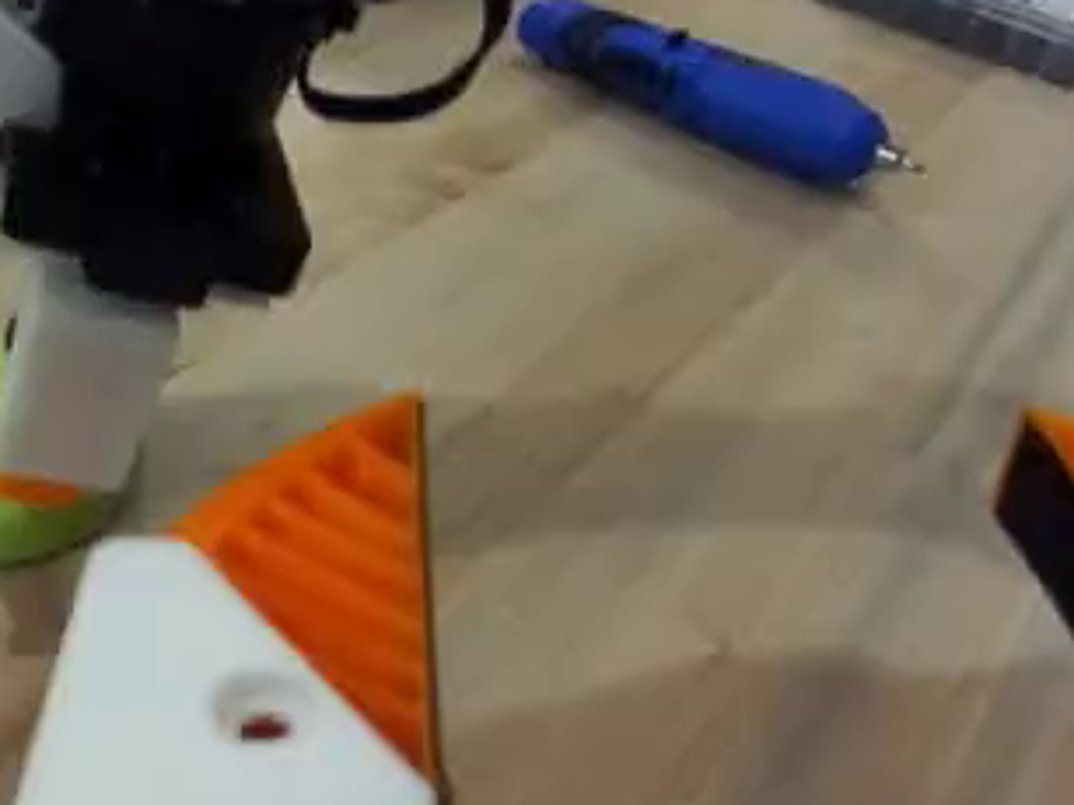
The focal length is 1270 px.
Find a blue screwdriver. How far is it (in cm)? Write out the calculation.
Location: (781, 120)
Opposite edges: (701, 138), (734, 53)
Apparent span = sqrt((734 - 701)^2 + (138 - 53)^2) = 91 px
Physical span: about 4.5 cm
Depth = focal length * physical span / apparent span = 1270 * 4.5 / 91 = 62.8 cm
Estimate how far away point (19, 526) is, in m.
0.37
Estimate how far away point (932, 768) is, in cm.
35.6
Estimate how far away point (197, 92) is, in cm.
27.7
